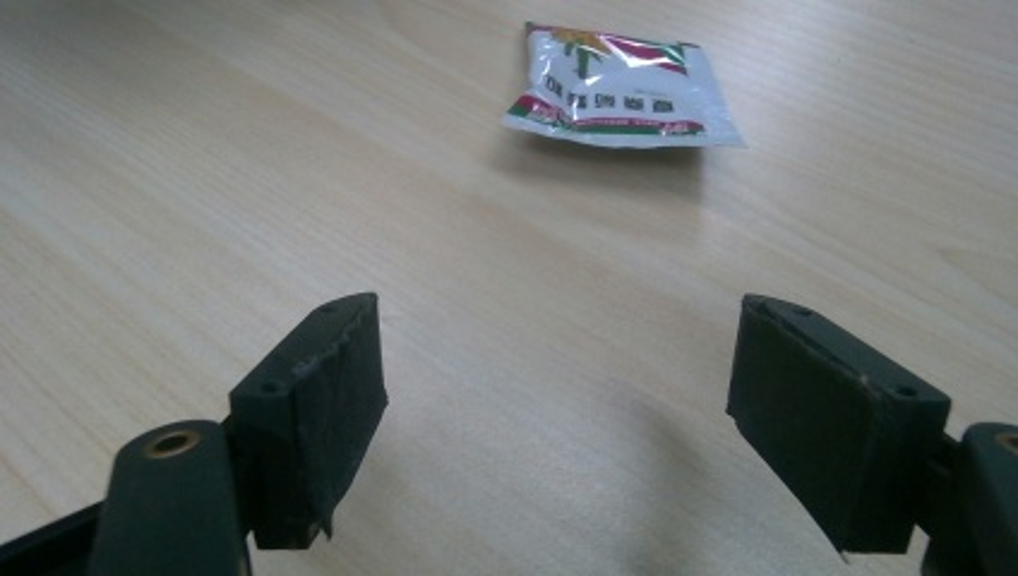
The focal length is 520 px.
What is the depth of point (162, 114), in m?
0.166
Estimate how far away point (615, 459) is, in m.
0.116
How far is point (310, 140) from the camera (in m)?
0.163
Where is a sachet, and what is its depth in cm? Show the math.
Pixel: (618, 85)
Endpoints: (529, 80), (727, 105)
Size in pixels = √((727 − 529)² + (105 − 80)²) = 200 px
Actual size ≈ 6.7 cm
Depth = focal length × actual size / size in pixels = 520 × 6.7 / 200 = 17.4 cm
